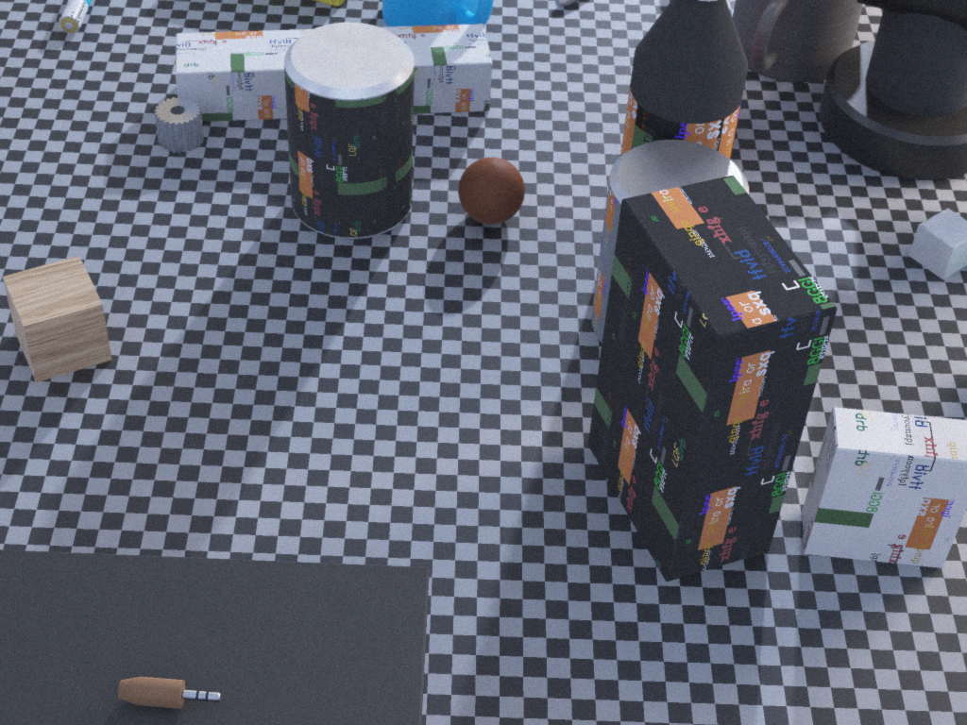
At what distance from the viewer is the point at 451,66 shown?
101.9 cm

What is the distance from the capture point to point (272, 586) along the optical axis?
619 millimetres

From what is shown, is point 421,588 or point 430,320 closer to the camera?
point 421,588

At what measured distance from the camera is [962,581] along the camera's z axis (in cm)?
78.9

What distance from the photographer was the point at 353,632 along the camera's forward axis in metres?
0.606

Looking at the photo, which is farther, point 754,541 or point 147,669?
point 754,541

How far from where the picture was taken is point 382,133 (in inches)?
35.34

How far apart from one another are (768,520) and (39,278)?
407 mm

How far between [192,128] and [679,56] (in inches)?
12.99

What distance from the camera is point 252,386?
86.2cm

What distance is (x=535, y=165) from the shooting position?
1010mm

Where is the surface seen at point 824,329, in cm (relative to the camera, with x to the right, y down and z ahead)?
(14.8, -1.4, 68.3)

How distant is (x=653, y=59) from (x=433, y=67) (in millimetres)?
216

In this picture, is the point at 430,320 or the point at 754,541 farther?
the point at 430,320

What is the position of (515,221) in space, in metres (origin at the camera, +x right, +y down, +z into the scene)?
(0.019, -0.087, 0.970)

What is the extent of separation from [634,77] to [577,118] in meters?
0.187

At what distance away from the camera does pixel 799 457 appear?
0.843m
